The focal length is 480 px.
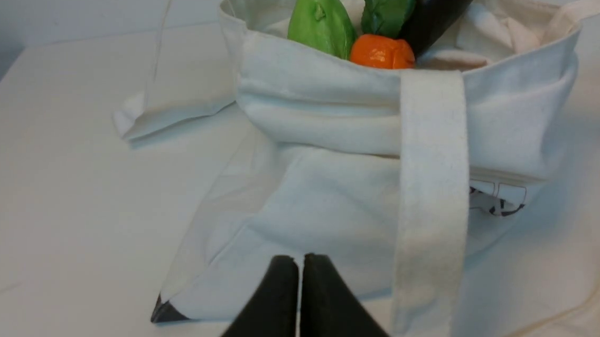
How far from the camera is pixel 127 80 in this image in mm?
467

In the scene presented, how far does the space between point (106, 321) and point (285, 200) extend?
13.9 centimetres

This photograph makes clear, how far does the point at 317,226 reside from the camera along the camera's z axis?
22.7 centimetres

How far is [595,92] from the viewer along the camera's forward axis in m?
0.394

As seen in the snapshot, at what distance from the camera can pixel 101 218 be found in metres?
0.335

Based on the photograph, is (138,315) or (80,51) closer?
(138,315)

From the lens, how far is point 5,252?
31.6 cm

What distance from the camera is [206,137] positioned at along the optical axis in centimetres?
39.3

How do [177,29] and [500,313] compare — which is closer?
[500,313]

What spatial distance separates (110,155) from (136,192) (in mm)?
55

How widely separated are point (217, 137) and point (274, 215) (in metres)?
0.185

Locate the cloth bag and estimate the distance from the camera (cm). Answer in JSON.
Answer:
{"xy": [351, 186], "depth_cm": 21.3}

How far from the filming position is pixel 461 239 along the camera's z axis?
0.590 ft

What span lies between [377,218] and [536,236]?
0.128 metres

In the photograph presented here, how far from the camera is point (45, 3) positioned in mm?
500

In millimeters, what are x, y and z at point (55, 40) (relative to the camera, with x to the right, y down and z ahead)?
(-273, -143, 532)

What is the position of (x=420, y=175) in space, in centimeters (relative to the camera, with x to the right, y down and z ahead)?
(4.5, 0.3, 17.8)

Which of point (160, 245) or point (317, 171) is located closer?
point (317, 171)
